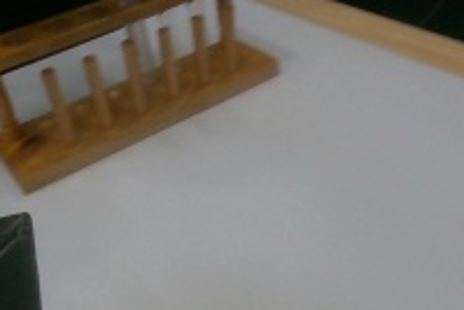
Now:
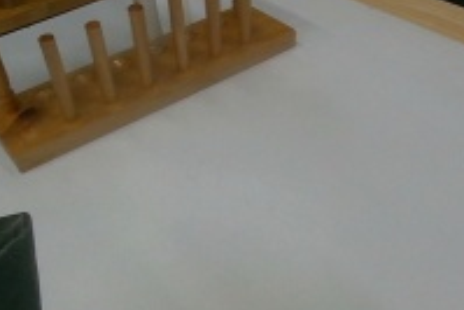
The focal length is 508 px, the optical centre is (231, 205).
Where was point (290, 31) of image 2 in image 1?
[274, 61]
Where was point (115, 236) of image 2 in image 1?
[111, 248]
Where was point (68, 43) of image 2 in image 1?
[68, 76]
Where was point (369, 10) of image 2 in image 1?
[348, 40]
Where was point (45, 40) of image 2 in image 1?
[46, 74]
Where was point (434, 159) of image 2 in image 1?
[406, 172]
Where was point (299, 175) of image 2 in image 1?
[281, 190]
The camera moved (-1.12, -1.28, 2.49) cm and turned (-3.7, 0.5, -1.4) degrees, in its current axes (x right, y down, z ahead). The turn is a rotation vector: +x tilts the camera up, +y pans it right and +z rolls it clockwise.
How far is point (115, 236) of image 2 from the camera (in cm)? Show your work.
Match in image 1: (111, 248)
Lens distortion: small
Corrected for the turn = (111, 248) rotated by (3.7, -0.5, 1.4) degrees = (106, 212)
Disparity in y = 212 - 236 = -24 px
Pixels from centre = 212 - 205 = 7 px
Depth = (focal length * move down - pixels from centre * move ahead) / disparity = (508 * (-1.28) - 7 * 2.49) / (-24) = (-650.24 - 17.43) / (-24) = -667.67 / (-24) = 27.8 cm
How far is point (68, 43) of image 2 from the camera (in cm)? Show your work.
Match in image 1: (68, 76)
Lens distortion: small
Corrected for the turn = (68, 76) rotated by (3.7, -0.5, 1.4) degrees = (64, 36)
Disparity in y = 36 - 43 = -7 px, too small to triangulate
Depth by eye ≈ 43.6 cm
